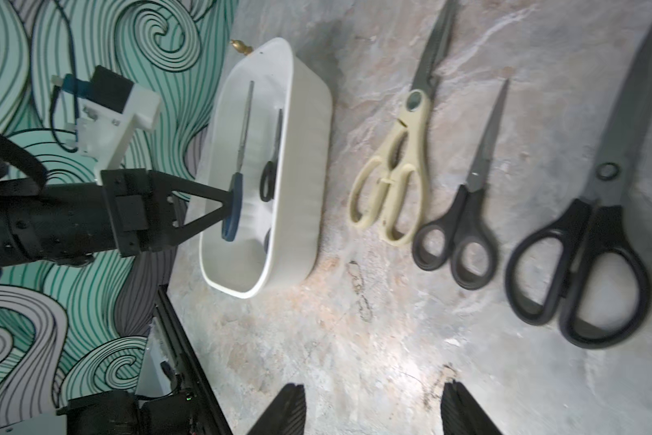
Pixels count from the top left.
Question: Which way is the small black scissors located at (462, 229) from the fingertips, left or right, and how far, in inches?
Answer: Right: 2.6 in.

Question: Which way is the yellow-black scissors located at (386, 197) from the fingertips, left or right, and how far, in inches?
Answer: Right: 0.6 in.

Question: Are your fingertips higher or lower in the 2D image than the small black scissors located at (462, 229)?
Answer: Lower.

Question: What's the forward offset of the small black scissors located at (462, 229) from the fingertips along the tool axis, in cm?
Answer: Roughly 11.5 cm.

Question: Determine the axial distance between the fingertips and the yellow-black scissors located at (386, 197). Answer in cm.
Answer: Roughly 17.5 cm.

